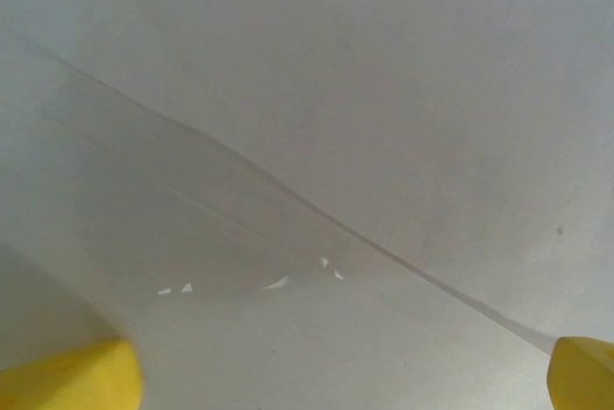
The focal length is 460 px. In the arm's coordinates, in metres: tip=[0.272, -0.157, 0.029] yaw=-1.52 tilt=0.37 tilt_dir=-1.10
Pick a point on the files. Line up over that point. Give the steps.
Files: at (313, 380)
Where the gripper would land: (325, 330)
Gap right in the image ≈ -0.003 m
Gap up in the image ≈ -0.014 m
Image right, in the arm's axes = (cos(yaw), sin(yaw)) = (cos(-1.52), sin(-1.52)) = (0.051, -0.999)
Image up, in the arm's axes = (-sin(yaw), cos(yaw)) = (0.999, 0.051)
Move = gap right × image right + gap up × image up = -0.003 × (0.051, -0.999) + (-0.014) × (0.999, 0.051) = (-0.014, 0.002) m
New position = tip + move = (0.272, -0.157) + (-0.014, 0.002) = (0.258, -0.155) m
Length of the move = √((-0.014)² + 0.002²) = 0.014 m
Lined up before moving (within 0.02 m)? 0.014 < 0.02, so yes
